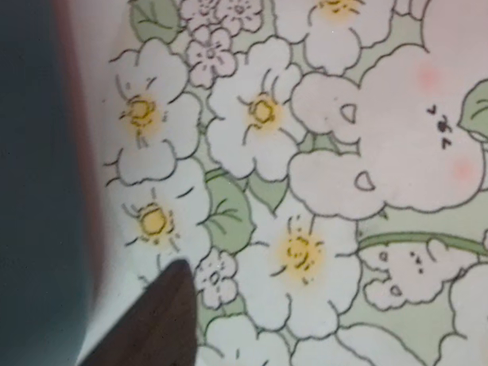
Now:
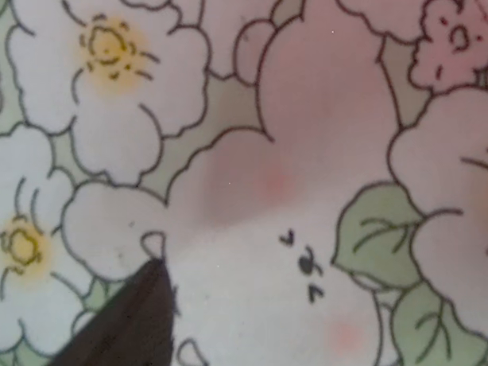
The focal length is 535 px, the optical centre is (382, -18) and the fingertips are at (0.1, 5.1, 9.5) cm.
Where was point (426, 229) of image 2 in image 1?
out of view
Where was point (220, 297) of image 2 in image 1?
[386, 145]
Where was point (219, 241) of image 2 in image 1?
[389, 111]
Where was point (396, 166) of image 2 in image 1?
out of view
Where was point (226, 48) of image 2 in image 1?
out of view
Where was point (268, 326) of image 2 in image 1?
[415, 163]
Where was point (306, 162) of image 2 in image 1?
[446, 65]
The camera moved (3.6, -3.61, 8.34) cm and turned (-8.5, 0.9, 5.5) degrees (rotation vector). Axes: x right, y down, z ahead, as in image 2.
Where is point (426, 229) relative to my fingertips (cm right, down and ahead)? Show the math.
Match in image 1: out of view, so can't triangulate
Estimated depth ≈ 10.2 cm
Right of the camera ≈ 0.8 cm
Down from the camera ≈ 4.4 cm
From the fingertips = (right, down, depth) − fingertips = (0.8, 4.4, 10.2) − (0.1, 5.1, 9.5) = (0.7, -0.7, 0.7) cm
Between the fingers? maybe
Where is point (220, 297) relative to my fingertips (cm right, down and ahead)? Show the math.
Match in image 1: (386, 145)
Lens distortion: small
Corrected for the turn = (386, 145) rotated by (8.5, -0.9, -5.5) degrees = (389, 61)
Shift in y = 61 − 297 = -236 px
Pixels from centre = 61 − (-18) = 79 px
Depth = (focal length × move down − pixels from centre × move ahead) / shift = (535 × (-3.61) − 79 × 8.34) / (-236) = (-1931.35 − 658.86) / (-236) = -2590.21 / (-236) = 11.0 cm
Right of the camera ≈ -3.3 cm
Down from the camera ≈ 6.0 cm
From the fingertips = (right, down, depth) − fingertips = (-3.3, 6.0, 11.0) − (0.1, 5.1, 9.5) = (-3.4, 0.9, 1.5) cm
Between the fingers? maybe
